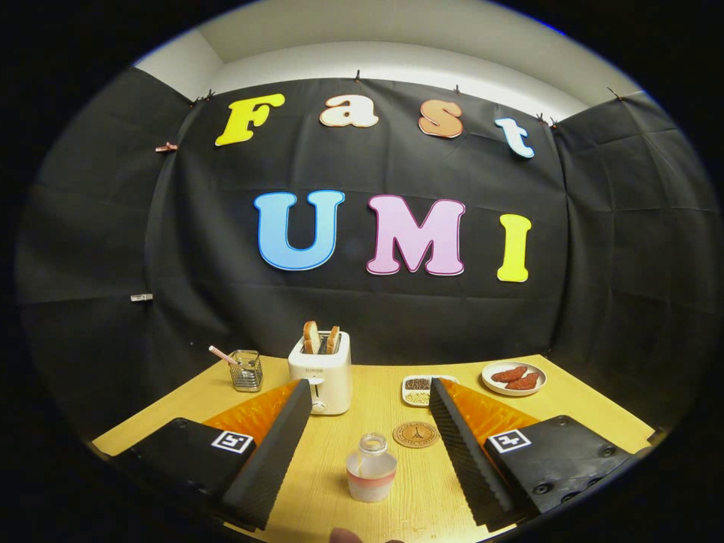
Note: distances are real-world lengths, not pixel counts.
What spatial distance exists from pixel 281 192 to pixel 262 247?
22.9cm

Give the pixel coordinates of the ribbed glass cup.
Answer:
(247, 371)

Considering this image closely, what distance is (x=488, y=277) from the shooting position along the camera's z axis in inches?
33.67

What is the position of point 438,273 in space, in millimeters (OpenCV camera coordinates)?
(268, 6, 838)

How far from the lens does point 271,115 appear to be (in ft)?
2.54

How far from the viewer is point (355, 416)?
1.513 feet

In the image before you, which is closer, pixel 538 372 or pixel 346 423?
pixel 346 423

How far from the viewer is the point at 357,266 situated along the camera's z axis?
81.8 centimetres

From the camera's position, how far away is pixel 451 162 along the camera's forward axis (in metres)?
0.83

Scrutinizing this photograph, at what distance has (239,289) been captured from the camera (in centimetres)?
78.7

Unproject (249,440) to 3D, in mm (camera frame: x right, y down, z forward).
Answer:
(-45, 72, 65)

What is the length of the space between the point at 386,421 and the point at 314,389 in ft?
0.58

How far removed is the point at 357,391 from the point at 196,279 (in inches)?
28.10

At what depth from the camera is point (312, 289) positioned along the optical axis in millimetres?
810

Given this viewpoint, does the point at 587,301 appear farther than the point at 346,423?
Yes

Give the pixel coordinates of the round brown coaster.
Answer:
(415, 434)

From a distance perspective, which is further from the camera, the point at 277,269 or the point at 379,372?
the point at 277,269

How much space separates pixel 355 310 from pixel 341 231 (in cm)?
30.8

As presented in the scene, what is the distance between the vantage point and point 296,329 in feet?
2.65
